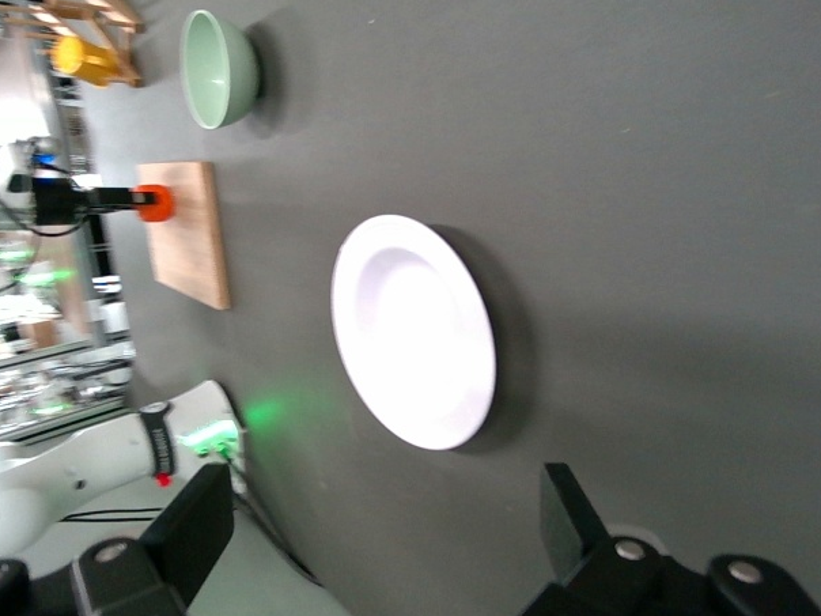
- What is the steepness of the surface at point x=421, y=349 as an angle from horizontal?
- About 3 degrees.
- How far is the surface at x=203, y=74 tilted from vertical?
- About 59 degrees.
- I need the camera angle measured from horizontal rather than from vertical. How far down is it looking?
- About 39 degrees.
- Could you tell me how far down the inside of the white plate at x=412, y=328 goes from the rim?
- About 0.027 m.
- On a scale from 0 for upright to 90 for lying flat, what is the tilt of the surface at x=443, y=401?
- About 67 degrees.
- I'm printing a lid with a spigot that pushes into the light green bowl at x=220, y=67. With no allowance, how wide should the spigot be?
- About 0.132 m.
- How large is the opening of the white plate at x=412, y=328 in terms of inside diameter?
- About 0.198 m.
